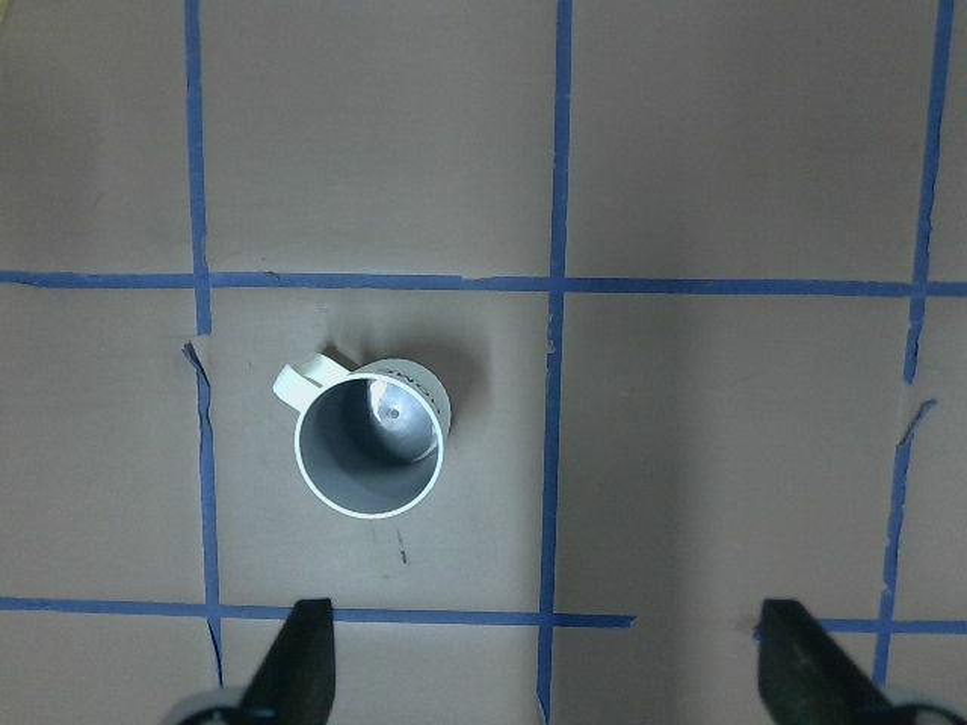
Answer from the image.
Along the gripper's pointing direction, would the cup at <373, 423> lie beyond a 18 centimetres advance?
Yes
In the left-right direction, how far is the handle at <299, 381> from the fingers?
Roughly 12.3 centimetres to the left.
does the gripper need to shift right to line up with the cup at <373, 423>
No
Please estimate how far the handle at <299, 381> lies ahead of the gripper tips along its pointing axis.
Something like 24.7 centimetres.
